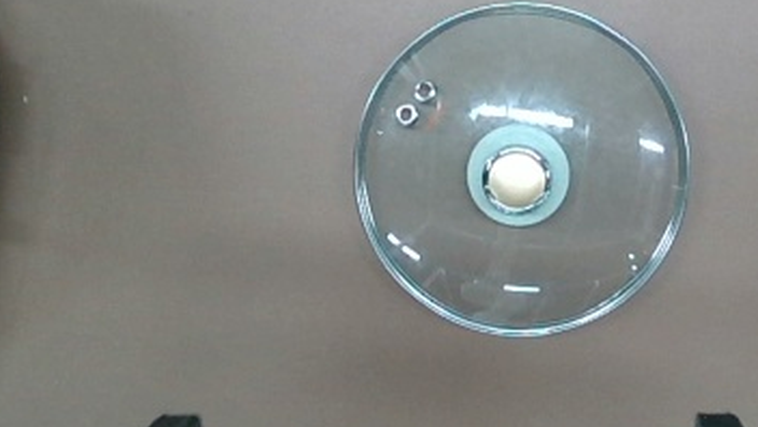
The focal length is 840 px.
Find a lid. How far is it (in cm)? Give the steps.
Position in the image: (524, 149)
Edges: (356, 169), (688, 169)
Span in pixels = 688 - 356 = 332 px
Physical span ~ 24.0 cm
Distance from the camera = focal length * physical span / span in pixels = 840 * 24.0 / 332 = 60.7 cm
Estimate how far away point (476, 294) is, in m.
0.612
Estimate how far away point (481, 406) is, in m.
0.617
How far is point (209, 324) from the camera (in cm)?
62.0
